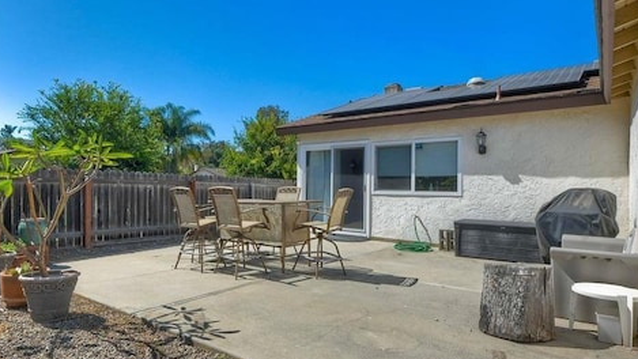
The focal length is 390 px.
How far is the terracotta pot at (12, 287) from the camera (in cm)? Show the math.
Edge pixels: (4, 271), (16, 309)
True size ≈ 39.8 cm
Size in the image = √((16 − 4)² + (309 − 271)²) = 40 px
Distance = focal length × true size / size in the image = 390 × 39.8 / 40 = 388.0 cm
